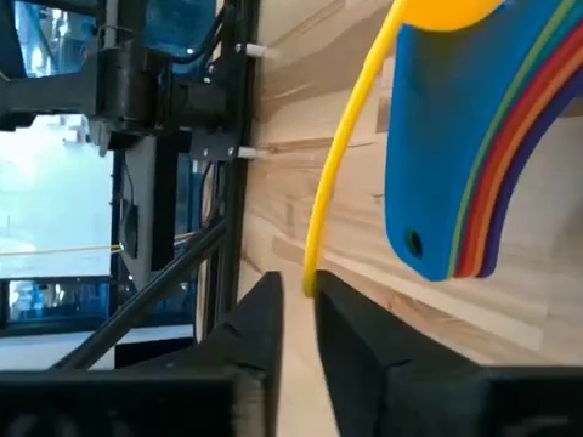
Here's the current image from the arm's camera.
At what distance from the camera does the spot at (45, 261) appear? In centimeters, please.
I'd say 261.7cm.
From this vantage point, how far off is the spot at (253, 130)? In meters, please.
Roughly 0.431m.
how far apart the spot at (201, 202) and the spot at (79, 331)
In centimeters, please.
It comes to 288.6cm.
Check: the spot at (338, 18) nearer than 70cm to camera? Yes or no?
Yes.
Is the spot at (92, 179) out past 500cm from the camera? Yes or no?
No.
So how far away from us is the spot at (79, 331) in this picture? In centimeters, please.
It's 291.0cm away.
